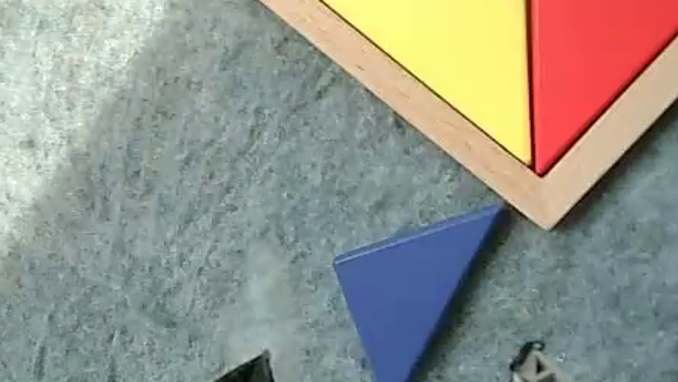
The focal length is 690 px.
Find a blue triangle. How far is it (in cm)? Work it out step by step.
Location: (398, 281)
Edge pixels: (350, 253), (446, 307)
Size in pixels = √((446 − 350)² + (307 − 253)²) = 110 px
Real size ≈ 3.0 cm
Depth = focal length × real size ÷ size in pixels = 690 × 3.0 ÷ 110 = 18.8 cm
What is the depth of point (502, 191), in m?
0.177
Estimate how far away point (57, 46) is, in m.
0.208
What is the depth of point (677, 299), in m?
0.180
